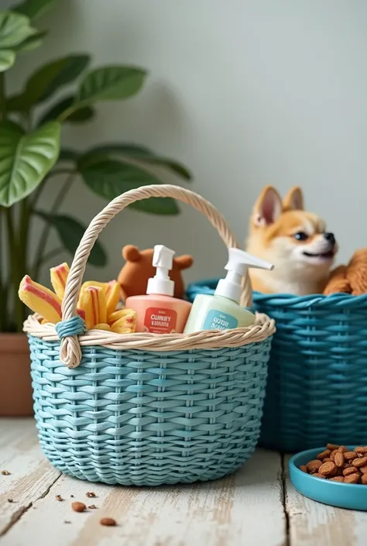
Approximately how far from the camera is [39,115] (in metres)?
1.63

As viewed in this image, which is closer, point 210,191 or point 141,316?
point 141,316

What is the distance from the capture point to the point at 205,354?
0.91 meters

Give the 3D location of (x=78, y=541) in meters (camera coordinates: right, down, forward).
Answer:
(-0.12, 0.31, 0.78)

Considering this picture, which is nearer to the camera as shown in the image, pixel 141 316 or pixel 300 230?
pixel 141 316

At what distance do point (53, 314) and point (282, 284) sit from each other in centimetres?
42

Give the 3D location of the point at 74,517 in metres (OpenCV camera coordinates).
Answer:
(-0.14, 0.31, 0.85)

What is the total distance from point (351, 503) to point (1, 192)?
71 centimetres

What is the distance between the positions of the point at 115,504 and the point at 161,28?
3.54 ft

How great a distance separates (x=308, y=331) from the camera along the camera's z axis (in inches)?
42.5

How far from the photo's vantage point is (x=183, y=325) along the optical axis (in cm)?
100

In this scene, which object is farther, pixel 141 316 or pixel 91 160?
pixel 91 160

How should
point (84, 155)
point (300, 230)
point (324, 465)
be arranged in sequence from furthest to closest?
point (84, 155) > point (300, 230) > point (324, 465)

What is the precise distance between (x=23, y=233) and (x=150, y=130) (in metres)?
0.38

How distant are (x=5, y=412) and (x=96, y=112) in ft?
2.31

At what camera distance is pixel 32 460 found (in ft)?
3.59

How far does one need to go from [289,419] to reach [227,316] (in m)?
0.27

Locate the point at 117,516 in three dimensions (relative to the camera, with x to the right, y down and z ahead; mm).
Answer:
(-83, 304, 851)

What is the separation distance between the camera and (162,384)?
0.90 metres

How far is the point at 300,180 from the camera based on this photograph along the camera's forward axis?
1.51 meters

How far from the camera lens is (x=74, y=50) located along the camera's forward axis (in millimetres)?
1592

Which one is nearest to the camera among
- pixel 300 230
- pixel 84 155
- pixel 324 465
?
pixel 324 465

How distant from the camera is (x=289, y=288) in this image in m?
1.17
